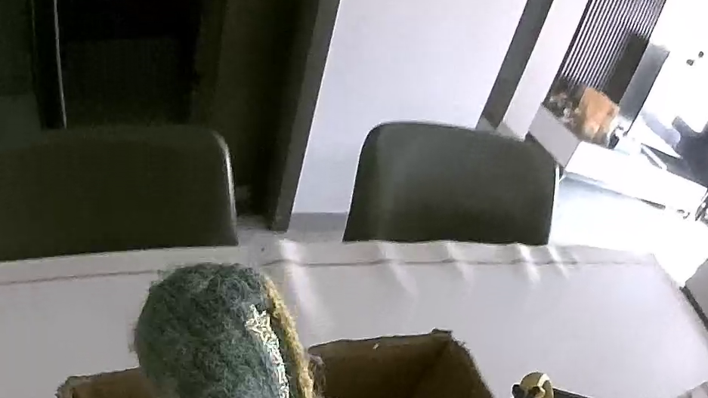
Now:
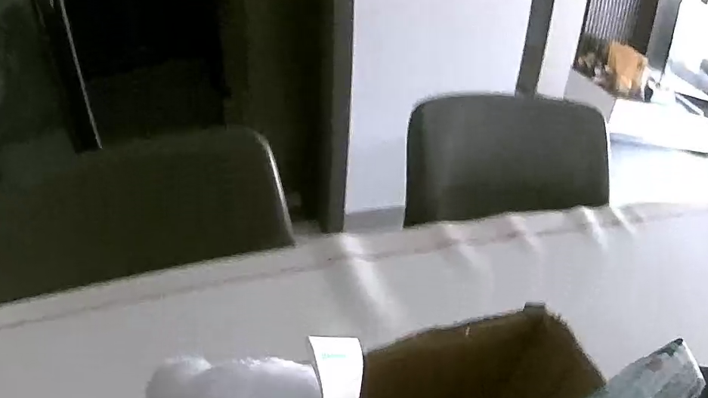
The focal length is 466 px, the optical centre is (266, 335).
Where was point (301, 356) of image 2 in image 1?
hidden
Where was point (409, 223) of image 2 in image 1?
[348, 237]
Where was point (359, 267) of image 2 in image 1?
[294, 273]
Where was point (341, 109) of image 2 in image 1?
[305, 113]
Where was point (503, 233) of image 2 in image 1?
[437, 258]
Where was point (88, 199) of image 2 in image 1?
[51, 175]
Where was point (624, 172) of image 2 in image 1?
[571, 213]
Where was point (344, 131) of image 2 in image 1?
[304, 133]
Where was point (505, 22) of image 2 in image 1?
[481, 53]
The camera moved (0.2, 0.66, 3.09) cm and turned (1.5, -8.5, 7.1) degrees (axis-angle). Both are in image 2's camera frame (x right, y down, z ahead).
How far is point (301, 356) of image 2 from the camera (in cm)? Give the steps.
Match in image 1: hidden, so can't triangulate
Depth by eye ≈ 39.9 cm
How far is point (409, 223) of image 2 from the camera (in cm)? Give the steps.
Match in image 1: (348, 237)
Lens distortion: too large to triangulate
Depth by eye ≈ 53.4 cm
